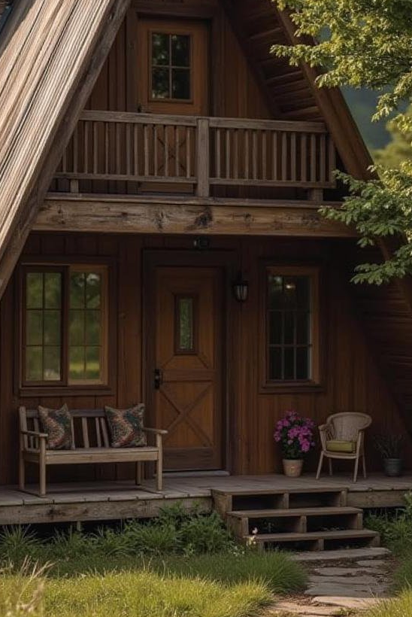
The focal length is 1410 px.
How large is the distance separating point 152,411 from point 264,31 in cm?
411

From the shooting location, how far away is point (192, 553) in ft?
41.2

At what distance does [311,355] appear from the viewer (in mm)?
15535

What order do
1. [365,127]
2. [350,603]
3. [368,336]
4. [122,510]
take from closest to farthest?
[350,603] → [122,510] → [368,336] → [365,127]

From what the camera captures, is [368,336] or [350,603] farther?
[368,336]

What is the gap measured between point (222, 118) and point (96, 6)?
77.6 inches

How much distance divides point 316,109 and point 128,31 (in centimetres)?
212

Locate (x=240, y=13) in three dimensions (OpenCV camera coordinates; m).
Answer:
(0.37, -3.09, 14.64)

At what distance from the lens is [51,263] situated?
46.9 feet

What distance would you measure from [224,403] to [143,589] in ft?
15.8

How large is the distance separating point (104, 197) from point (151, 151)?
178cm

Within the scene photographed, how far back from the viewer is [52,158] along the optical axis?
12.0 metres

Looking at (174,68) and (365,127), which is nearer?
(174,68)

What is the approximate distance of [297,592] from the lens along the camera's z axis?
11.5 meters

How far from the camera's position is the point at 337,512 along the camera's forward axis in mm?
13752

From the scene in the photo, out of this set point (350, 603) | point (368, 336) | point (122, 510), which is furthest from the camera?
point (368, 336)

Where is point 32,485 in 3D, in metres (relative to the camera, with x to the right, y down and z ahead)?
(-1.69, 1.72, 13.88)

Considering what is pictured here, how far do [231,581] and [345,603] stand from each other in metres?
0.94

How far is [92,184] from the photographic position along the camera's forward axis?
14.2m

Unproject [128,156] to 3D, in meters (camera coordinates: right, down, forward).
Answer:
(-0.71, -1.40, 13.02)

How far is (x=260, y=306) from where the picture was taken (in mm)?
15330

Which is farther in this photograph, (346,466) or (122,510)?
(346,466)

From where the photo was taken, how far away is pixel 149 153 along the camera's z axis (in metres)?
14.2
